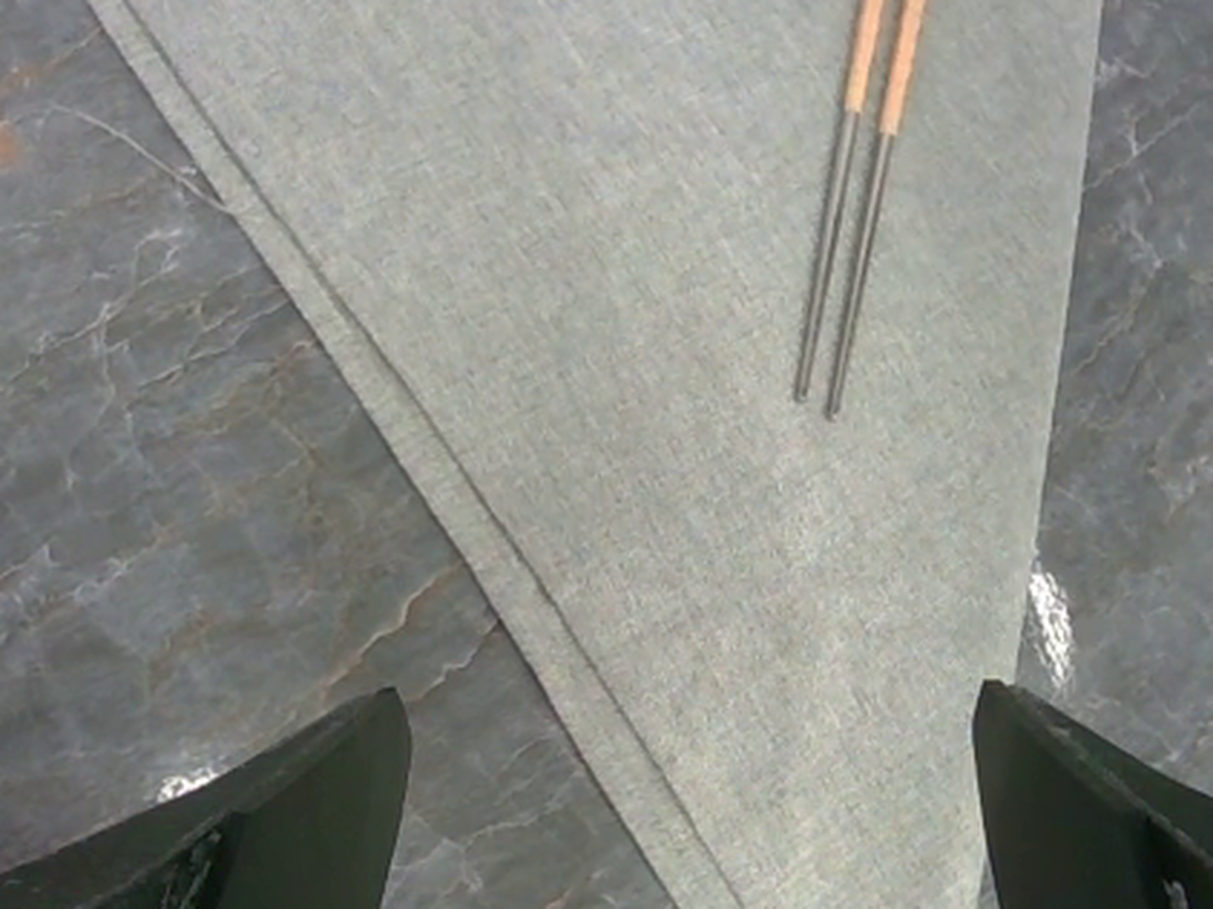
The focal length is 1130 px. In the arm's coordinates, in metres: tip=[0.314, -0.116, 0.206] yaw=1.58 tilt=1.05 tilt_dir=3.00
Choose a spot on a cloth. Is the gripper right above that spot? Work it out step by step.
Cloth: at (515, 125)
Going straight down, the gripper lands at: (525, 734)
Offset right in the image ≈ -0.009 m
Offset up in the image ≈ 0.189 m
Image right, in the arm's axes = (cos(yaw), sin(yaw)) = (cos(1.58), sin(1.58)) = (-0.009, 1.000)
Image up, in the arm's axes = (-sin(yaw), cos(yaw)) = (-1.000, -0.009)
Move = offset right × image right + offset up × image up = -0.009 × (-0.009, 1.000) + 0.189 × (-1.000, -0.009) = (-0.189, -0.011) m
New position = tip + move = (0.314, -0.116) + (-0.189, -0.011) = (0.125, -0.127) m
Distance to move = √((-0.189)² + (-0.011)²) = 0.189 m
Lined up (within 0.02 m)? 0.189 ≥ 0.02, so no
